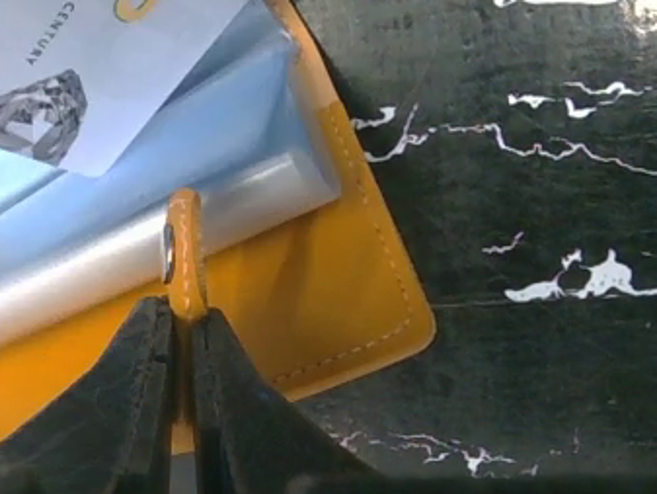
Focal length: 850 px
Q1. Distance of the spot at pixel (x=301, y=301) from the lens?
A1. around 16.2 centimeters

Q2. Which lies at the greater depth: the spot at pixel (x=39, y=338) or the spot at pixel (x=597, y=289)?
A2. the spot at pixel (x=597, y=289)

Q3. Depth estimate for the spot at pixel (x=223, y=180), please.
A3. around 15.2 centimeters

